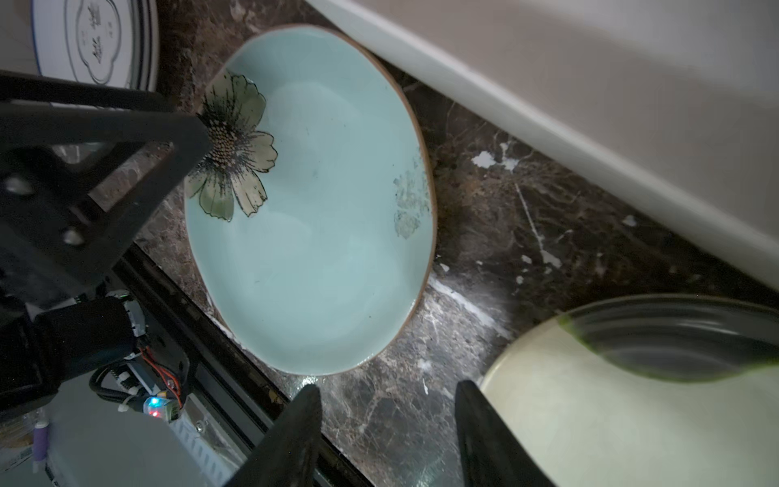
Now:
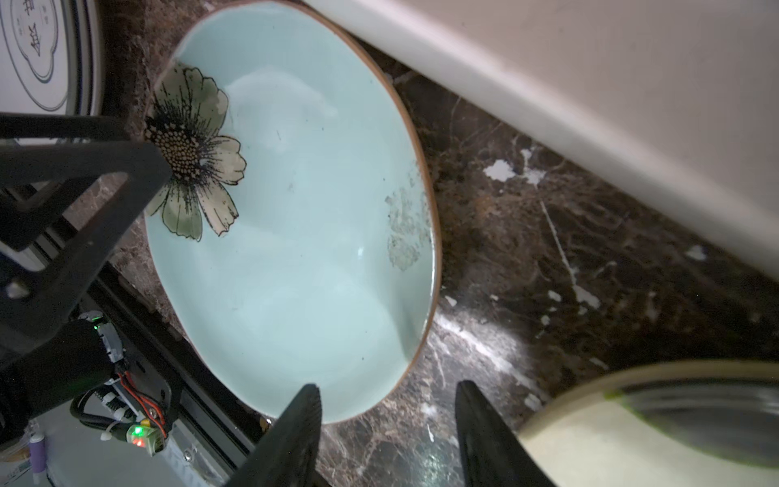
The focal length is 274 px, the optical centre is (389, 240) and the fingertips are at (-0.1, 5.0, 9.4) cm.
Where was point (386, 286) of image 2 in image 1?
[391, 253]
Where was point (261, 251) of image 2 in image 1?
[284, 229]
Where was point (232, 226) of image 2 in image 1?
[261, 207]
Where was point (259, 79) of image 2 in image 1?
[295, 87]
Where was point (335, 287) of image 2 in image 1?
[348, 257]
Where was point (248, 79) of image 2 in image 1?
[285, 87]
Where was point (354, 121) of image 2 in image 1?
[371, 119]
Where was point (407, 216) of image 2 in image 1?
[411, 193]
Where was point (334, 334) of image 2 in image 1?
[346, 298]
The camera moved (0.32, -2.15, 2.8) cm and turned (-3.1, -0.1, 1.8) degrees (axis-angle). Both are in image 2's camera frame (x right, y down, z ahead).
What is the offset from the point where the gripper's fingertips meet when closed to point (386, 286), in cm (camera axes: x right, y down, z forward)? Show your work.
Match in image 1: (391, 253)
Lens distortion: small
Without the rotation = (391, 253) rotated by (3.1, 0.1, -1.8) degrees = (392, 238)
Shift in y = 238 - 286 = -48 px
Pixels from centre = 238 - 240 = -2 px
Depth = (focal length × move down - pixels from centre × move ahead) / shift = (274 × (-2.15) - (-2) × 2.8) / (-48) = (-589.1 - (-5.6)) / (-48) = -583.5 / (-48) = 12.2 cm
Right of the camera = (x - centre x) × depth / focal length = (386 - 389) × 12.2 / 274 = -0.1 cm
Down from the camera = (y - centre y) × depth / focal length = (286 - 240) × 12.2 / 274 = 2.0 cm
Offset = (right, down, depth) - fingertips = (-0.1, 2.0, 12.2) - (-0.1, 5.0, 9.4) = (0.0, -3.0, 2.8) cm
Would the fingertips close on that exact spot? no
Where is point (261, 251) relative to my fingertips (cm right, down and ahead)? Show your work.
Match in image 1: (284, 229)
Lens distortion: small
Without the rotation = (284, 229) rotated by (3.1, 0.1, -1.8) degrees = (284, 217)
Shift in y = 217 - 251 = -34 px
Pixels from centre = 217 - 240 = -23 px
Depth = (focal length × move down - pixels from centre × move ahead) / shift = (274 × (-2.15) - (-23) × 2.8) / (-34) = (-589.1 - (-64.4)) / (-34) = -524.7 / (-34) = 15.4 cm
Right of the camera = (x - centre x) × depth / focal length = (261 - 389) × 15.4 / 274 = -7.2 cm
Down from the camera = (y - centre y) × depth / focal length = (251 - 240) × 15.4 / 274 = 0.6 cm
Offset = (right, down, depth) - fingertips = (-7.2, 0.6, 15.4) - (-0.1, 5.0, 9.4) = (-7.1, -4.4, 6.0) cm
Would the fingertips close on that exact spot? no
